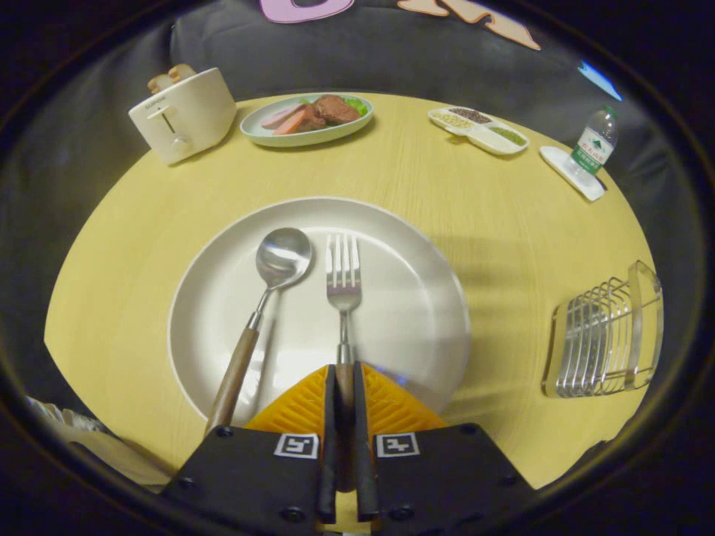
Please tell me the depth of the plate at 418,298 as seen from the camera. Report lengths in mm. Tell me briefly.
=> I'd say 184mm.
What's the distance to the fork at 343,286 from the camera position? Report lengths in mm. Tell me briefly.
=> The depth is 185mm.
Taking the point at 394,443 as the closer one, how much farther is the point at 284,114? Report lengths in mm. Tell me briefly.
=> The point at 284,114 is farther by 262mm.
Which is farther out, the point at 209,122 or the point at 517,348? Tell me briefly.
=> The point at 209,122 is the more distant one.
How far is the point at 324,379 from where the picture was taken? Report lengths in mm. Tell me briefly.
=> I'd estimate 119mm.
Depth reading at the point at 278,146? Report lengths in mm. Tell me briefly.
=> Roughly 286mm from the viewpoint.
